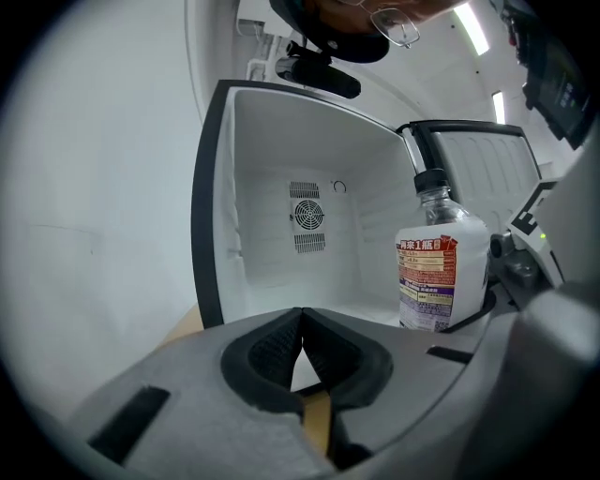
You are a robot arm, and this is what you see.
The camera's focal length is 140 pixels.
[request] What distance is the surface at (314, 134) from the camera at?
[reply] 251 millimeters
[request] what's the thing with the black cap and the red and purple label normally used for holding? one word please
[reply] liquid
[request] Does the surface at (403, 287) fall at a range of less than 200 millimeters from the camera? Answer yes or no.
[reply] yes
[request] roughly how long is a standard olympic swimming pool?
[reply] 50 metres
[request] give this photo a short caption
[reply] gripper in front of an open mini fridge
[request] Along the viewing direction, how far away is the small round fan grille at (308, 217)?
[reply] 379 millimeters
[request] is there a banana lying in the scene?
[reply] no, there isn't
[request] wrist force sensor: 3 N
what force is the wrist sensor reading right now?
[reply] the wrist force sensor reads 3 N.
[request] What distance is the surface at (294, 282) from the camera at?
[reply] 354 millimeters
